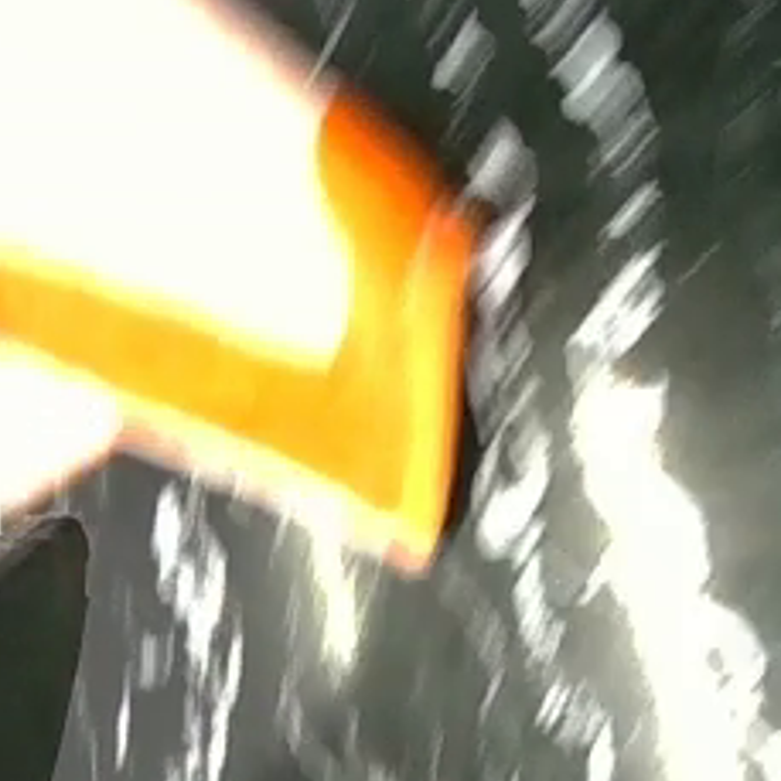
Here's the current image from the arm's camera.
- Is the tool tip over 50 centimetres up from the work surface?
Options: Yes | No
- No
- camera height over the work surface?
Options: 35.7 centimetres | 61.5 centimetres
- 35.7 centimetres
